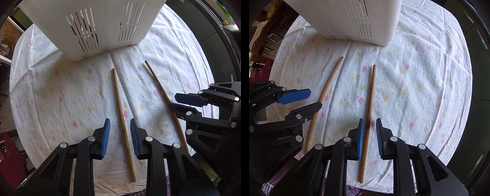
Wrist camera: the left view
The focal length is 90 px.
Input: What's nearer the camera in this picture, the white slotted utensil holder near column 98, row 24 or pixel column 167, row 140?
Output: the white slotted utensil holder near column 98, row 24
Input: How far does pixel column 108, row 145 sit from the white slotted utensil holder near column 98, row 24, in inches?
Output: 6.7 inches
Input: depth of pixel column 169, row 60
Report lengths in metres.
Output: 0.153 metres
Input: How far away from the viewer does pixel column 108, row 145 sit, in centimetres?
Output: 13.9 centimetres
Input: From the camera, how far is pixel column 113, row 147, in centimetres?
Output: 13.9 centimetres
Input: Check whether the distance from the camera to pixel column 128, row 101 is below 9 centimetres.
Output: no
